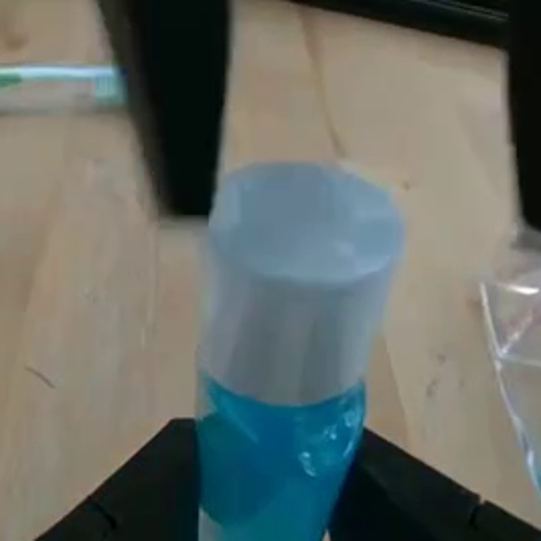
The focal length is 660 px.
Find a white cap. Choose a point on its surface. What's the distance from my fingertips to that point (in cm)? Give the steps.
Where the fingertips would meet: at (258, 443), depth ≈ 10.9 cm
White cap: at (306, 225), depth ≈ 6.7 cm
Forward = object depth − fingertip depth = 6.7 − 10.9 = -4.2 cm
Right of the fingertips ≈ 0.1 cm
Down from the fingertips ≈ -2.9 cm
Straight-line distance = √(forward² + right² + down²) = √((-4.2)² + 0.1² + (-2.9)²) = 5.1 cm
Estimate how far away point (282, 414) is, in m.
0.074
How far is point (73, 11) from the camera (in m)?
0.403
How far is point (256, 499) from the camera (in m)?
0.082
